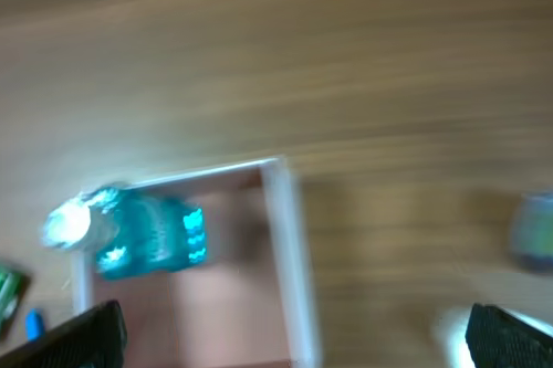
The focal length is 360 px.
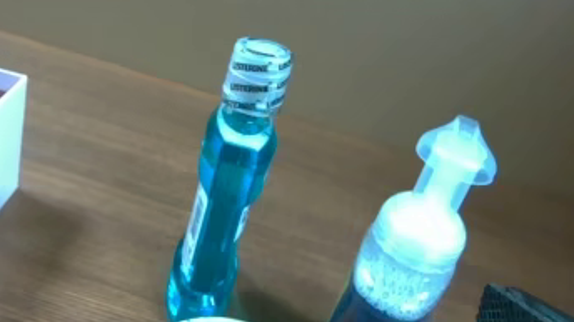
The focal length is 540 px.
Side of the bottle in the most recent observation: right.
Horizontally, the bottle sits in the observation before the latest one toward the left.
